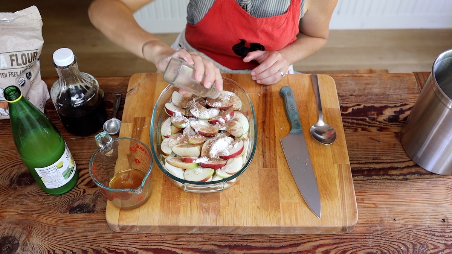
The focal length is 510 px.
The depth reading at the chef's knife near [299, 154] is 101.5 centimeters.
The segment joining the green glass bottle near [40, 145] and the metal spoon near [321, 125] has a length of 54.9 centimeters.
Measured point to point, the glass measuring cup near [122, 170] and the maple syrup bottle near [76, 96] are 17.4 centimeters apart.
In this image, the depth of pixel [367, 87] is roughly 117.9 centimeters.
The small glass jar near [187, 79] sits 96.7 centimeters from the camera.
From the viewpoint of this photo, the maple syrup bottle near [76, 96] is 101.1 centimeters away.
